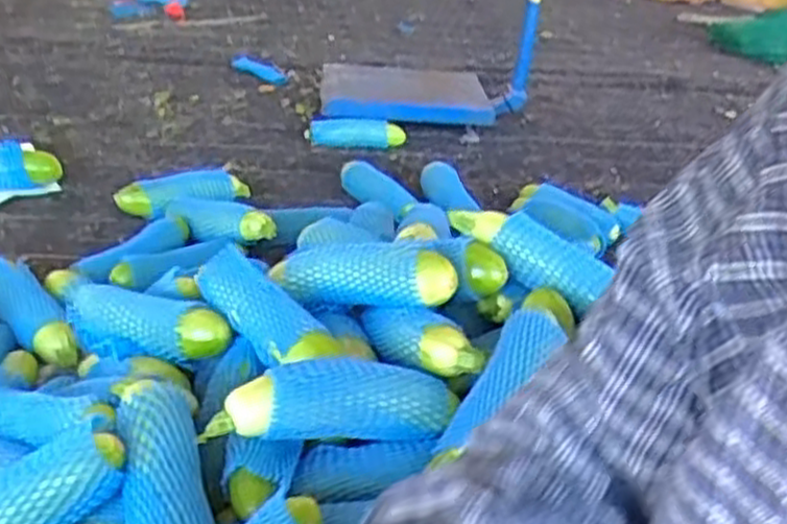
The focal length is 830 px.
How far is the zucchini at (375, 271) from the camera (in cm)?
92.6
